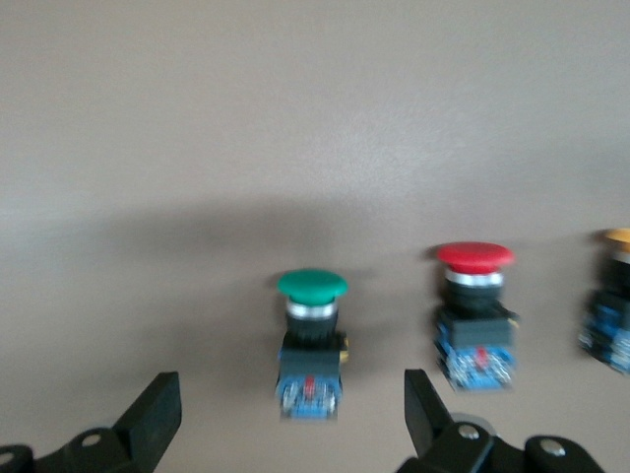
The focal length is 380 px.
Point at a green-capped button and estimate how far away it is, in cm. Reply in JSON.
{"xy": [305, 286], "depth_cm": 20.1}
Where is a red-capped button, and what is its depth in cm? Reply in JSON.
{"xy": [465, 256], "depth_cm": 20.0}
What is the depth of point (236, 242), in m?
0.225
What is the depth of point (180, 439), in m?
0.239
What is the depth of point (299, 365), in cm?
20.5
